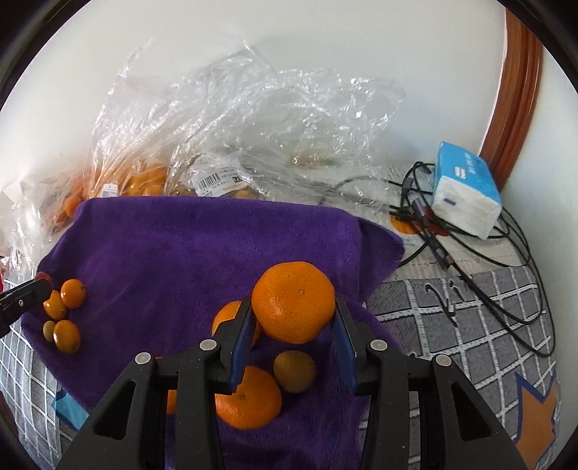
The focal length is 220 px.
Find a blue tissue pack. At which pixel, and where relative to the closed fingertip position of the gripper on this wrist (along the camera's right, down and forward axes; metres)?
(466, 188), offset (0.189, -0.100, 0.054)

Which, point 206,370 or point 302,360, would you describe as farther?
point 302,360

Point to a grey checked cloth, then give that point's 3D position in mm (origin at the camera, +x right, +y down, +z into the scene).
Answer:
[470, 325], at (158, 71, 143)

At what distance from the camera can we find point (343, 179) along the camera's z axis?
0.244m

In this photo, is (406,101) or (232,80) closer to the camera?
(232,80)

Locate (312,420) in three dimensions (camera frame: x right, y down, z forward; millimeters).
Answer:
(12, 106, 106)

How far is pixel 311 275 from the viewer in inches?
4.24

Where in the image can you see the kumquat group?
[67,336]

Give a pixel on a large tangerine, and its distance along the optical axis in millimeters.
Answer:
(293, 302), 98 millimeters

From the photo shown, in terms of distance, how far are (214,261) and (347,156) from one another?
0.185 m

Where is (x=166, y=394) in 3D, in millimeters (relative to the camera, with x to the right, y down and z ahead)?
(-48, 57, 61)

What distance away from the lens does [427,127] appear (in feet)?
0.890

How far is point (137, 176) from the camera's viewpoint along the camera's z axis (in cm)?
22.8

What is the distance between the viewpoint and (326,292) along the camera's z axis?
10.5 centimetres

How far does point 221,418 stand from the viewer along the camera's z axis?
0.106m

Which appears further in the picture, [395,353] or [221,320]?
[221,320]

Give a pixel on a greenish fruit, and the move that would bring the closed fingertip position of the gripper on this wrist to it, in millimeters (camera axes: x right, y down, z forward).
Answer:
(294,371), offset (0, 34, -17)

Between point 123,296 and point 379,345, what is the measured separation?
0.209m

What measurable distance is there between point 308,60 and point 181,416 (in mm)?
334

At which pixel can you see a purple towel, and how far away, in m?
(173, 246), 0.196 m

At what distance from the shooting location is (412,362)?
6.8 centimetres

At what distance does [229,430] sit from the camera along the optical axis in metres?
0.102

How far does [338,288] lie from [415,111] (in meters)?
0.303
